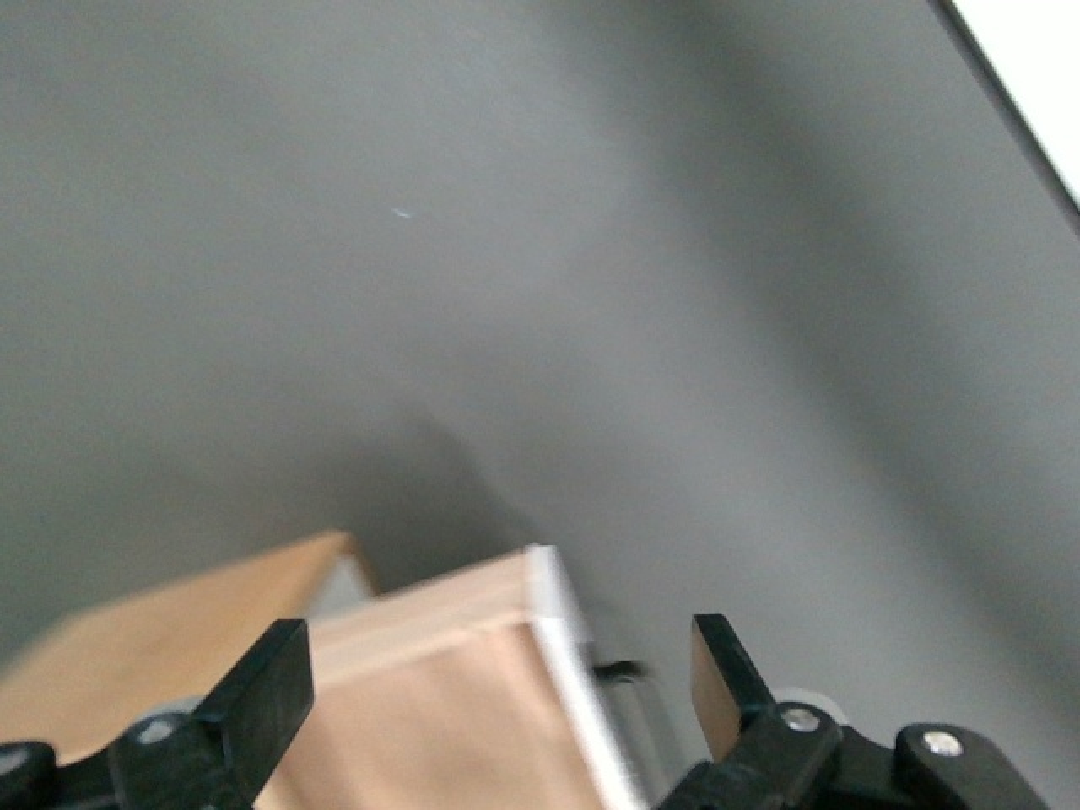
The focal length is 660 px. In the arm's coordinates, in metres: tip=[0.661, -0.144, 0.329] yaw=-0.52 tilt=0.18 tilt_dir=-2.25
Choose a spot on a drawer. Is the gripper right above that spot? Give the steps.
Drawer: at (439, 692)
Going straight down, the gripper lands at: (543, 379)
Error right in the picture ≈ -0.066 m
Error up in the picture ≈ -0.174 m
Picture right, in the arm's axes = (cos(yaw), sin(yaw)) = (cos(-0.52), sin(-0.52)) = (0.868, -0.497)
Picture up, in the arm's axes = (-sin(yaw), cos(yaw)) = (0.497, 0.868)
Move = error right × picture right + error up × picture up = -0.066 × (0.868, -0.497) + (-0.174) × (0.497, 0.868) = (-0.144, -0.118) m
Goal = tip + move = (0.661, -0.144) + (-0.144, -0.118) = (0.517, -0.262) m
Length of the move = √((-0.144)² + (-0.118)²) = 0.186 m
Lined up (within 0.02 m)? 0.186 ≥ 0.02, so no
